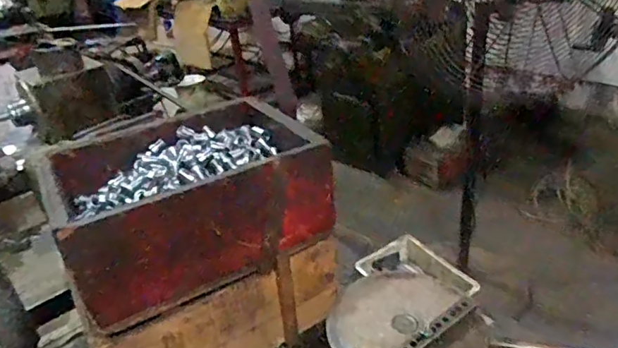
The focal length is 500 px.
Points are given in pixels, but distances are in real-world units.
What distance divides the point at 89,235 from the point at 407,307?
1.265 ft

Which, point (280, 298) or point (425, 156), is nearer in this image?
point (280, 298)

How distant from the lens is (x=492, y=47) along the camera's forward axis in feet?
6.470

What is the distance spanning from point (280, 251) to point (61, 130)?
2.613ft

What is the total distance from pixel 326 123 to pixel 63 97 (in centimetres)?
171.8

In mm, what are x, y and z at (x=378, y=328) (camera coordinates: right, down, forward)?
(84, 186, 602)

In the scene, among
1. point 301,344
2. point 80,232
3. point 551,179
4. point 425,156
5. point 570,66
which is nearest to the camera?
point 80,232

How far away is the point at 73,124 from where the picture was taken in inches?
48.00

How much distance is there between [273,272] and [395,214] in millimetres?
1723

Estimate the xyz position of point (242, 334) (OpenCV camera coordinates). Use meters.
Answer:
(-0.096, 0.230, 0.717)

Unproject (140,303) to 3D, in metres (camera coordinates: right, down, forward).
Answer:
(-0.206, 0.158, 0.608)

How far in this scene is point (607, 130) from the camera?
8.382 feet

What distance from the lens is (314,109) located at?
2.872 metres

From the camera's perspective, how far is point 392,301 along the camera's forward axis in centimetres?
63.9

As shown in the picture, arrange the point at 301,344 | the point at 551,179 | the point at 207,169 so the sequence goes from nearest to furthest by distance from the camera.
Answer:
the point at 207,169, the point at 301,344, the point at 551,179

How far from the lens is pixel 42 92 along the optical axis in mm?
1189

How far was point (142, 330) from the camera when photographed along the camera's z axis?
0.624m

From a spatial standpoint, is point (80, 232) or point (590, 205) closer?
point (80, 232)

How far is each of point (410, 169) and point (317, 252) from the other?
5.880 ft

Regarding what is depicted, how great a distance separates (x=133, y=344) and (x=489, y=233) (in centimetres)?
186.0

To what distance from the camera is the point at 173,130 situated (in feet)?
2.572

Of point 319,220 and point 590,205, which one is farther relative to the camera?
point 590,205

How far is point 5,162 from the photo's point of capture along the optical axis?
1165 mm
